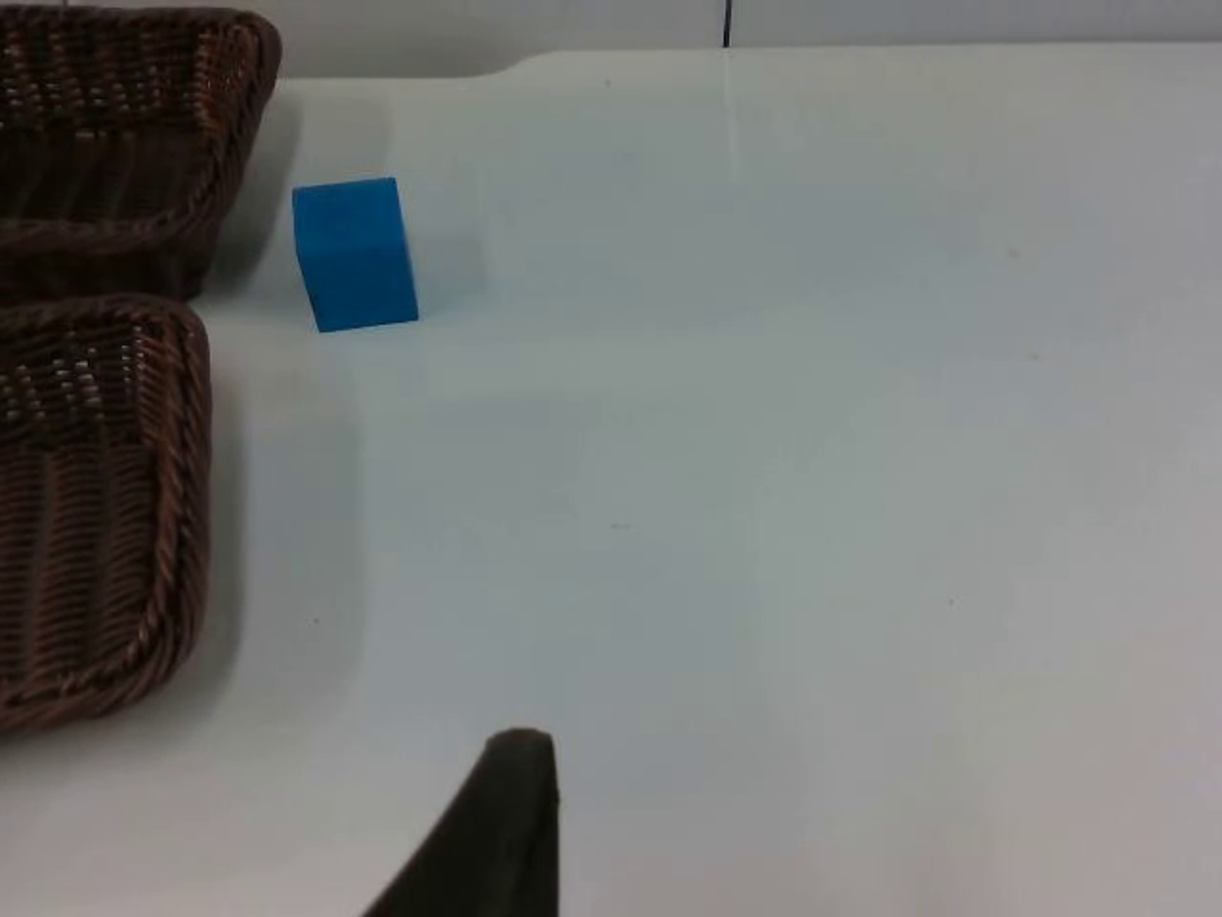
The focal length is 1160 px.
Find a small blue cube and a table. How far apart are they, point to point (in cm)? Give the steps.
Small blue cube: pixel (358, 255), depth ≈ 53.0 cm
Table: pixel (802, 423), depth ≈ 52.1 cm
Gap across the image ≈ 21.5 cm
Depth gap = 53.0 − 52.1 = 0.9 cm
Distance = √(gap across the image² + depth gap²) = √(21.5² + 0.9²) = 21.5 cm
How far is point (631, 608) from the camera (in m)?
0.458
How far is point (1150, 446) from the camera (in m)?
0.509
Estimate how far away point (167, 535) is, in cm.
40.9
